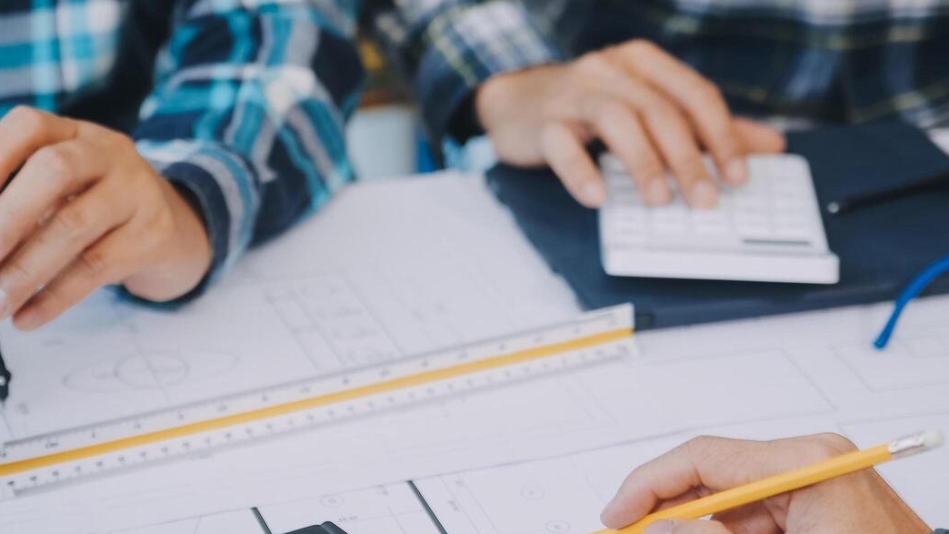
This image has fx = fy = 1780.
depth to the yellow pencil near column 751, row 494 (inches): 27.4
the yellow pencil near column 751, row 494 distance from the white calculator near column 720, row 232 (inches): 10.1
